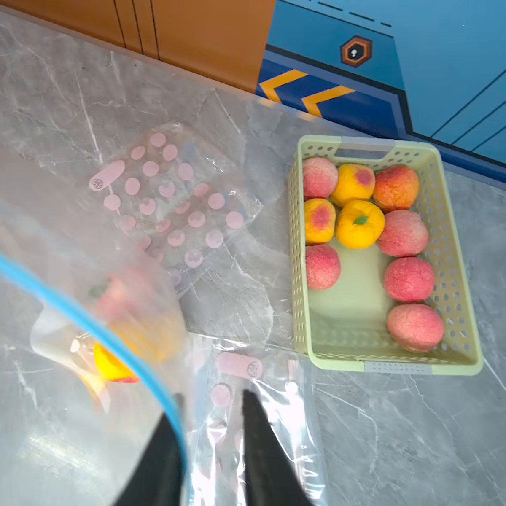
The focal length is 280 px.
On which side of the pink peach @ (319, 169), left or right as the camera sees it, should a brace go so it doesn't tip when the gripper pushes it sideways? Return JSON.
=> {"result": "right"}
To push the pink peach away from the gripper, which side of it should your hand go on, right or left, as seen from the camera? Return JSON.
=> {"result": "left"}
